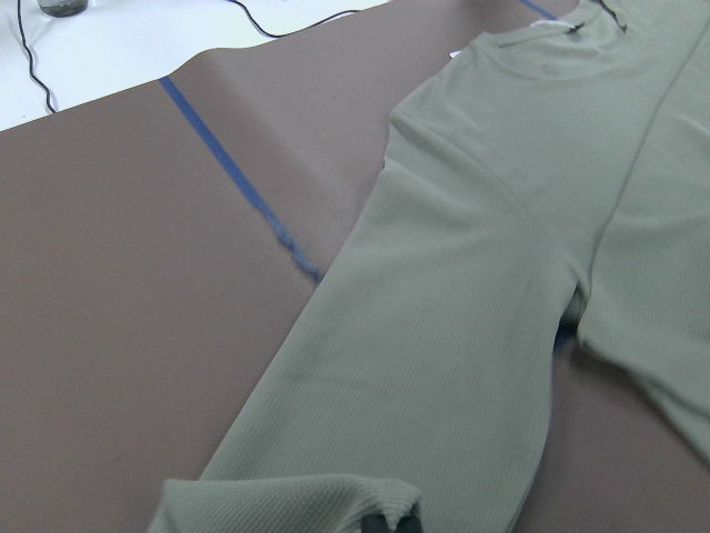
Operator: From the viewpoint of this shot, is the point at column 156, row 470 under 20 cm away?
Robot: No
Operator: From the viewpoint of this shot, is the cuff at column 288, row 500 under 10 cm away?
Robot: No
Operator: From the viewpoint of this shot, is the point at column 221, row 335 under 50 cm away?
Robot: Yes
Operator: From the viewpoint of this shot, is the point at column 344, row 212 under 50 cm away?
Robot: Yes
